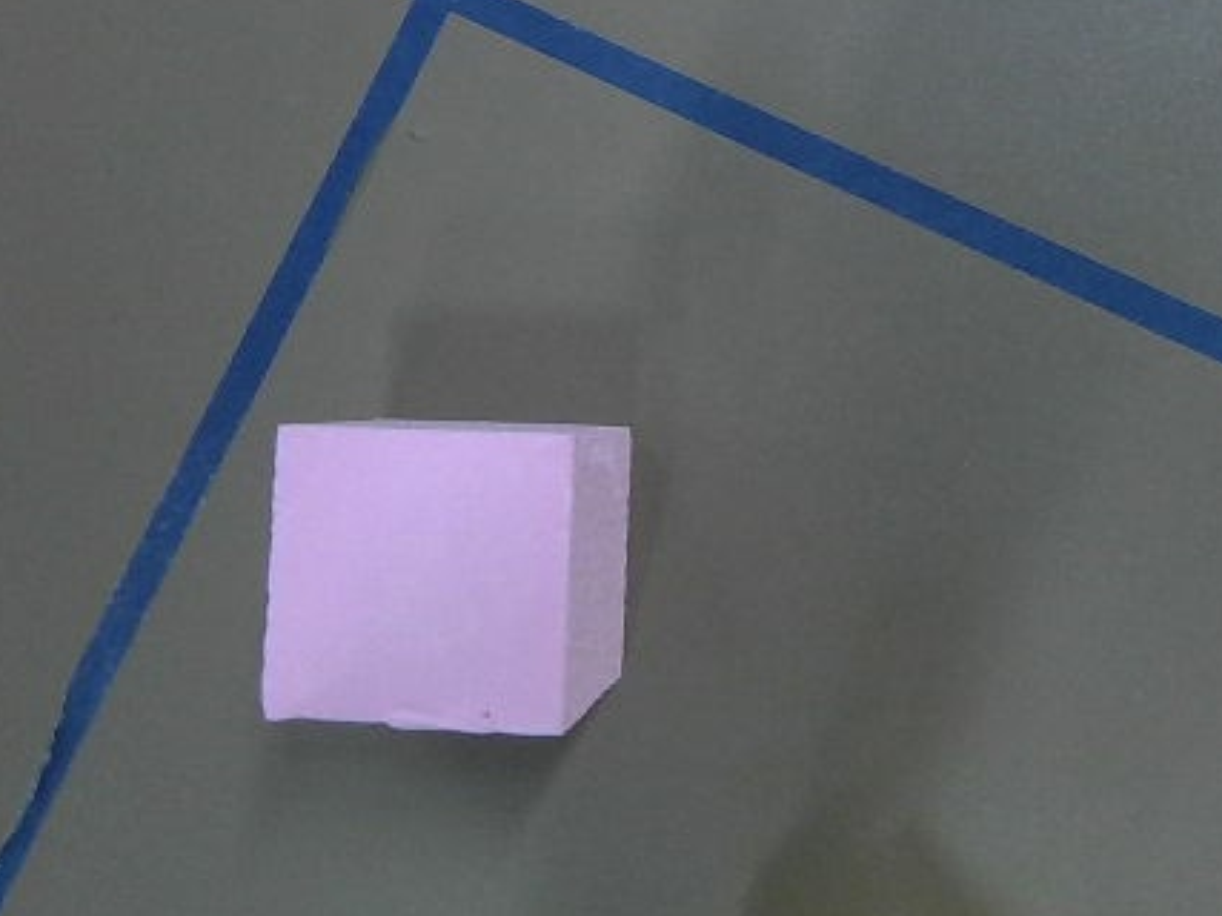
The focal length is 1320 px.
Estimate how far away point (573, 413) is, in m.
0.331
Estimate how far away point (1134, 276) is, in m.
0.327
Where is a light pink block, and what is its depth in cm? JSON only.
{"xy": [445, 553], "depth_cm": 26.9}
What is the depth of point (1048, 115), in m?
0.331
